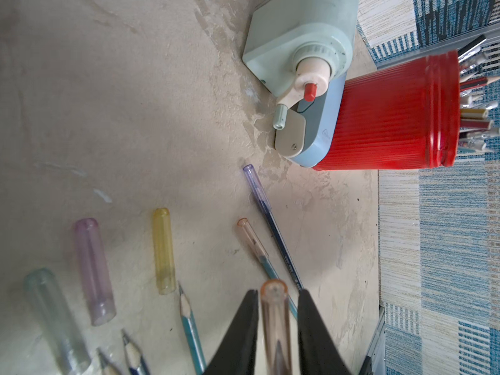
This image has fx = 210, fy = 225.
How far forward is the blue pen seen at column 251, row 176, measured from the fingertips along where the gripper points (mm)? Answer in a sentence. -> Projected onto the approach axis, the distance from the fingertips to the blue pen seen at column 251, row 176 comes to 101 mm.
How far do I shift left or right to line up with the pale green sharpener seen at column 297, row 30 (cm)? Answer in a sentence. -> The TCP must translate sideways to align with the pale green sharpener seen at column 297, row 30, by 1.2 cm to the right.
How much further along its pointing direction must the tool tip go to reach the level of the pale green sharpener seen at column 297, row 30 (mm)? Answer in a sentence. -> The gripper's remaining advance to be level with the pale green sharpener seen at column 297, row 30 is 114 mm.
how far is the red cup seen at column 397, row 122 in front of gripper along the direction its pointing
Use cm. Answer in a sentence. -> Only counting the approach direction, the red cup seen at column 397, row 122 is forward of the fingertip plane by 13.5 cm.
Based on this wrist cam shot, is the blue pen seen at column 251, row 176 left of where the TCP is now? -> yes
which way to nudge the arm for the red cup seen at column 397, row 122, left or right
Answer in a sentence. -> In the photo, the red cup seen at column 397, row 122 is found to the right of the gripper.
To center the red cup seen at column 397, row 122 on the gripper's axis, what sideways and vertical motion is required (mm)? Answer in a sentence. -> In the gripper frame, pointing the fingers straight at the red cup seen at column 397, row 122 calls for a shift of 109 mm to the right and 46 mm up.
